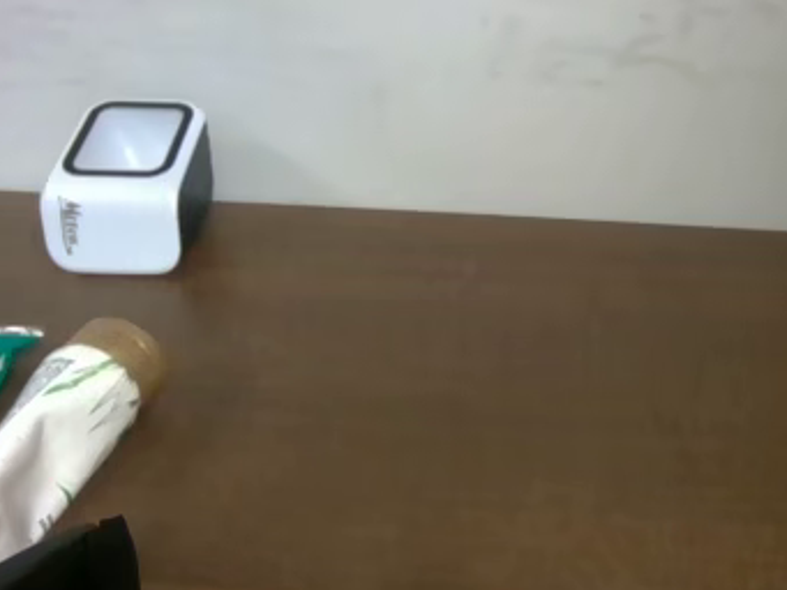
Looking at a transparency of this image from the side where it reads correctly, is the tube seen at column 1, row 501 to the left or right?
Options: right | left
Answer:
left
Does hugging the left side of the frame give less or more clearance from the tube seen at column 1, row 501 than hugging the right side?
Options: less | more
Answer:
less
